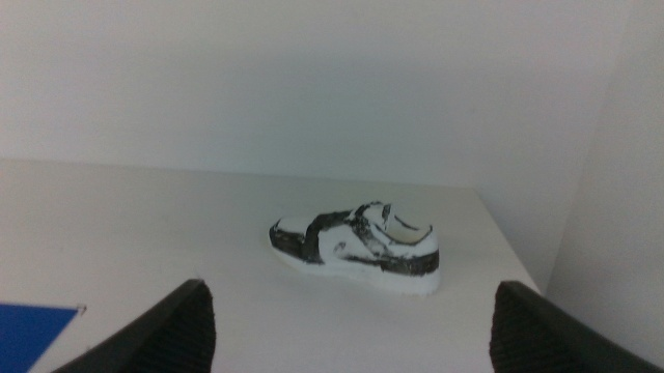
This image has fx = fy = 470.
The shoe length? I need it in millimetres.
164mm end to end.

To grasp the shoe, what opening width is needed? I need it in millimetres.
Approximately 75mm.

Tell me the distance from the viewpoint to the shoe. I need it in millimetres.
It's about 422mm away.

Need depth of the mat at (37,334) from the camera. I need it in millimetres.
Roughly 353mm.

